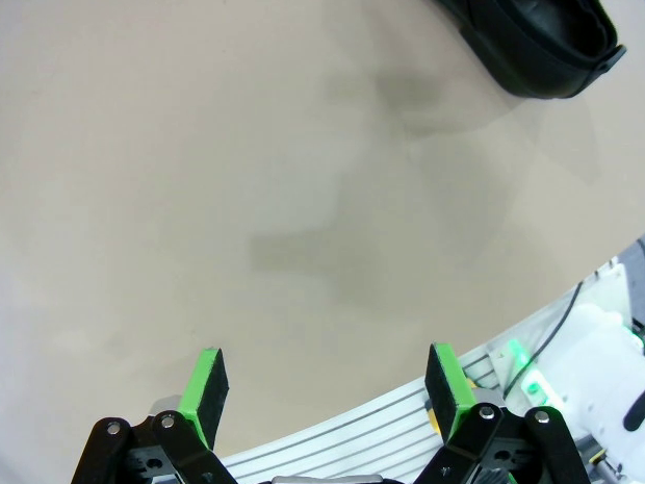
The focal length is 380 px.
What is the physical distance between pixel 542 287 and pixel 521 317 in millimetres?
32

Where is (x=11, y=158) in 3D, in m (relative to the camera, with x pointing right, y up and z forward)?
(-0.277, 0.075, 0.248)

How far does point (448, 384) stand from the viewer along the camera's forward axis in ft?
0.352

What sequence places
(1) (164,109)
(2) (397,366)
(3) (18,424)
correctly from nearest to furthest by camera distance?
(1) (164,109) → (2) (397,366) → (3) (18,424)

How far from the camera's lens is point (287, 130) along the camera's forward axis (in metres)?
0.251

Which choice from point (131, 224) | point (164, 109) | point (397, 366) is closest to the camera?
point (164, 109)

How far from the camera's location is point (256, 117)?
24.8cm

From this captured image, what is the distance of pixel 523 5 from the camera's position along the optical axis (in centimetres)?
15.9

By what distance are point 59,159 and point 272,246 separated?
0.193 m

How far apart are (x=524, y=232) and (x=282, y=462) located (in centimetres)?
46.4

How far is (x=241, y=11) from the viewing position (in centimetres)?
22.8

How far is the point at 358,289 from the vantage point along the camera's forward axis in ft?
0.924

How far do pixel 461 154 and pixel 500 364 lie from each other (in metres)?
0.322

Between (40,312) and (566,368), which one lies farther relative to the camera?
(566,368)

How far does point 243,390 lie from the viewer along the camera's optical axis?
30.4cm

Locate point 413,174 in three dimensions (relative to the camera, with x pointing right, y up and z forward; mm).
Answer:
(65, 48, 260)

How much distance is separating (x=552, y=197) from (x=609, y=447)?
0.279 m

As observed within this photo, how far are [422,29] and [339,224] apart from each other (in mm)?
155

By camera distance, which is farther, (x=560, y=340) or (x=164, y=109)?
(x=560, y=340)

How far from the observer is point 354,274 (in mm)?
278

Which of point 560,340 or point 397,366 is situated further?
point 560,340

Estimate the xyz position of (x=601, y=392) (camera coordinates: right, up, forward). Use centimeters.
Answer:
(31.3, -16.8, 31.4)

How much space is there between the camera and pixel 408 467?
50.6 centimetres
